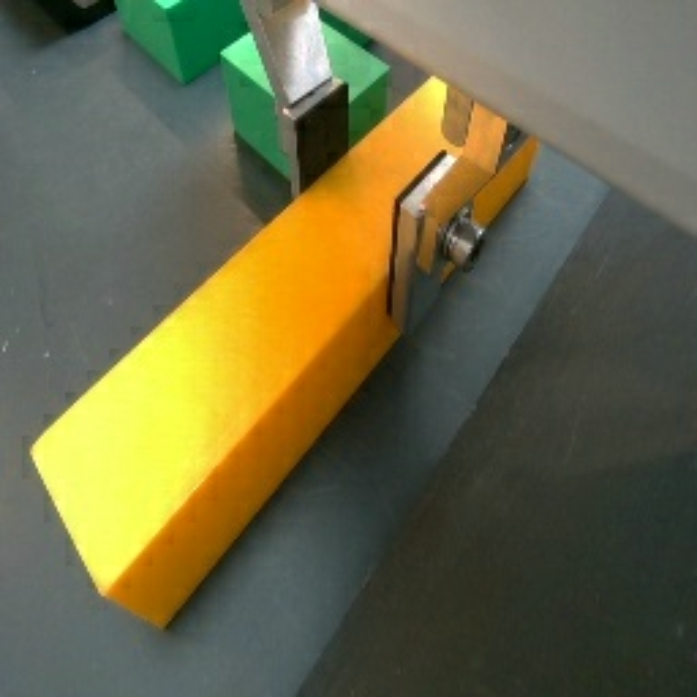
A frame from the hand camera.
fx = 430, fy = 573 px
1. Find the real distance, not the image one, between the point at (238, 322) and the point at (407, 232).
4.8 cm
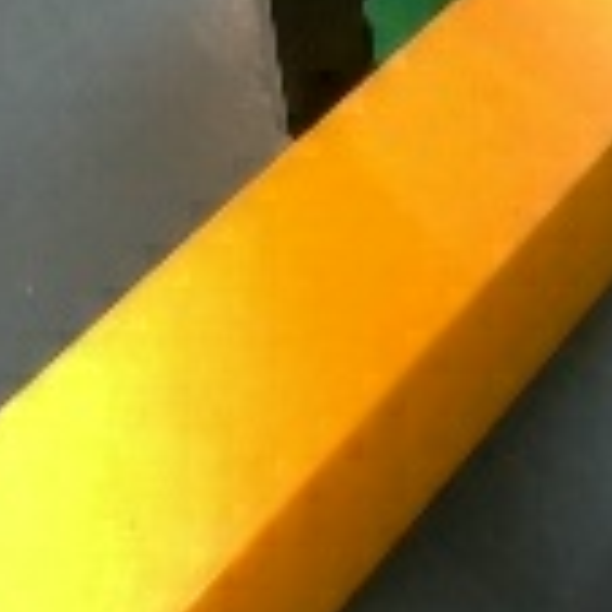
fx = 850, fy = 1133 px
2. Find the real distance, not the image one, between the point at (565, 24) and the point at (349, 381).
6.7 cm
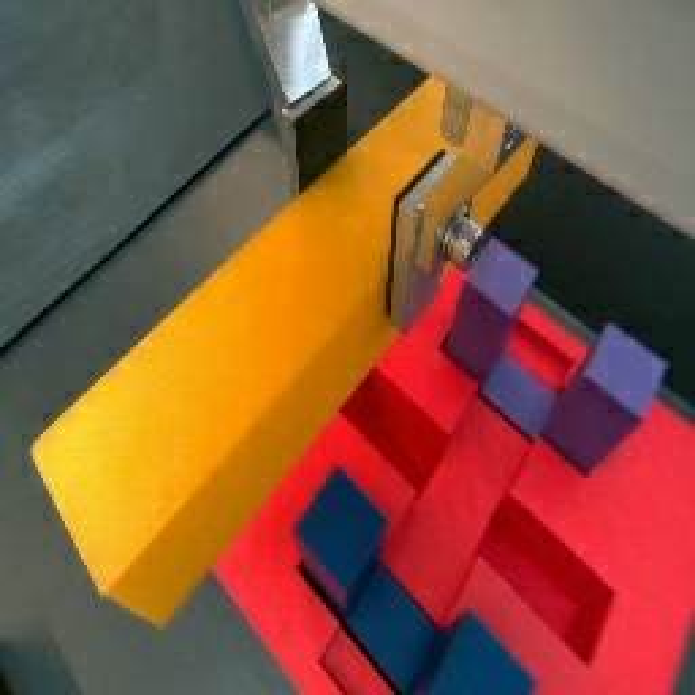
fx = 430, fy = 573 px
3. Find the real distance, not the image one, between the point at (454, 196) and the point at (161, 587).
10.0 cm
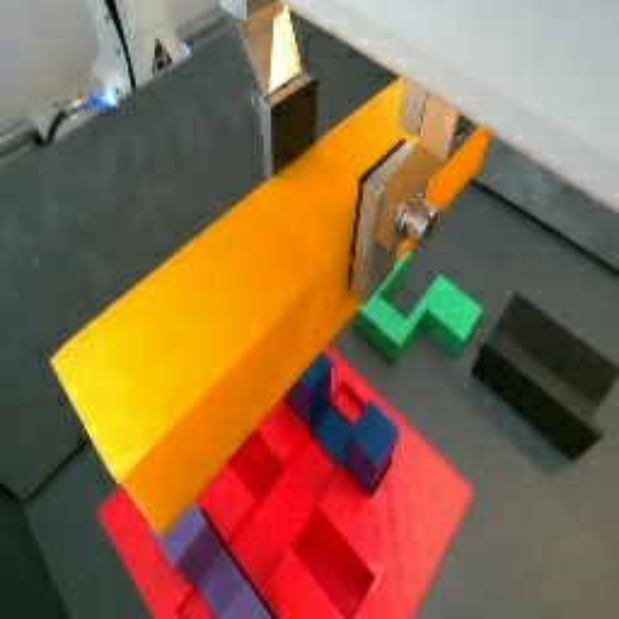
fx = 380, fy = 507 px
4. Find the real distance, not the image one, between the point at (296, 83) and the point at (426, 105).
5.9 cm
